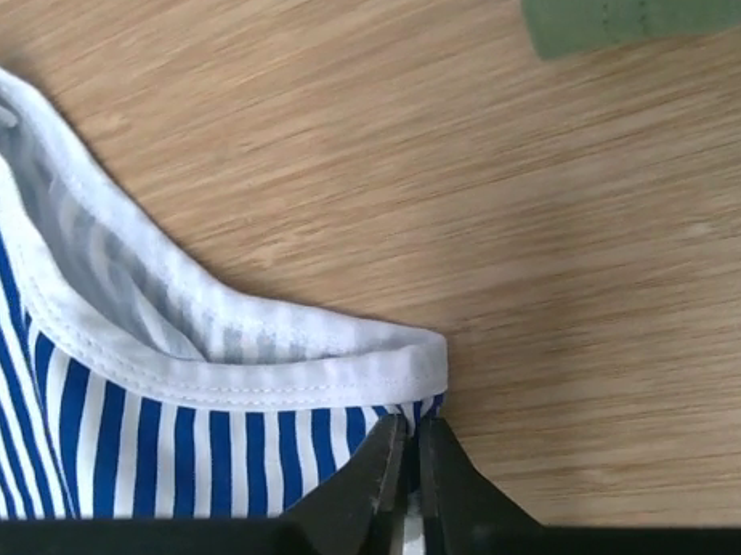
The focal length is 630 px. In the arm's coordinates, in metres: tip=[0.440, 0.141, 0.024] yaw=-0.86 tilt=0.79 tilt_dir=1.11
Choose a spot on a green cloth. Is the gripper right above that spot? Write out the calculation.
Green cloth: at (574, 12)
Spot straight below the gripper: (413, 431)
Error right in the image ≈ 0.035 m
Error up in the image ≈ 0.087 m
Image right, in the arm's axes = (cos(yaw), sin(yaw)) = (cos(-0.86), sin(-0.86)) = (0.652, -0.758)
Image up, in the arm's axes = (-sin(yaw), cos(yaw)) = (0.758, 0.652)
Move = error right × image right + error up × image up = 0.035 × (0.652, -0.758) + 0.087 × (0.758, 0.652) = (0.089, 0.030) m
New position = tip + move = (0.440, 0.141) + (0.089, 0.030) = (0.529, 0.171) m
Length of the move = √(0.089² + 0.030²) = 0.094 m
Lined up (within 0.02 m)? 0.094 ≥ 0.02, so no
